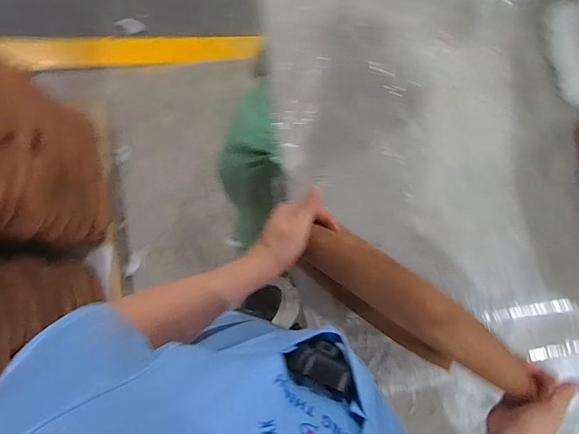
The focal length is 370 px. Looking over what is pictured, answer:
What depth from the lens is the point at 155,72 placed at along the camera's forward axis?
4.878 ft

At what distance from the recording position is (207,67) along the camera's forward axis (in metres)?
1.481

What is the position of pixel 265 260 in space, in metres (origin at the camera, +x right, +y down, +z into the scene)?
(-0.029, 0.055, 0.467)

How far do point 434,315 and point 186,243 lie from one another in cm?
114.2

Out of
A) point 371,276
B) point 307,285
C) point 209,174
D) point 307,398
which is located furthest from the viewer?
point 209,174

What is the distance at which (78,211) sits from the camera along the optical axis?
1.138 meters

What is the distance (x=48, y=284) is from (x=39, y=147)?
0.348m

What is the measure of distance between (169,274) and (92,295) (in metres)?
0.330

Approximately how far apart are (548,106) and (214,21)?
1527mm

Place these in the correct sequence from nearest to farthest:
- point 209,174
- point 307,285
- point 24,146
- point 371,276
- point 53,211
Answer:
point 371,276, point 307,285, point 24,146, point 53,211, point 209,174

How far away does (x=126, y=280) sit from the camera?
1.351 meters

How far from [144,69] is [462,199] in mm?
1314

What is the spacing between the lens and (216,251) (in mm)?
1440

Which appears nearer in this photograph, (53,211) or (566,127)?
(566,127)

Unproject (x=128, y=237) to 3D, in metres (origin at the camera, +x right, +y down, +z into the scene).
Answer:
(-0.603, 0.077, 1.423)

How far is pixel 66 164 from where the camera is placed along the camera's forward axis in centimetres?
106.9

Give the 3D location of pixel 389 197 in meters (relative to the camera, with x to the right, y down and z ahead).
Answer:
(0.202, -0.039, 0.730)

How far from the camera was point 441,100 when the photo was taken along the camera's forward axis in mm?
732

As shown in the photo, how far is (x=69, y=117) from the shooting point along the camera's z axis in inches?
42.29

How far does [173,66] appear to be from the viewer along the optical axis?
1499 mm

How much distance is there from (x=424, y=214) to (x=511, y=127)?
0.267 m

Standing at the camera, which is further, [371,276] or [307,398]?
[371,276]
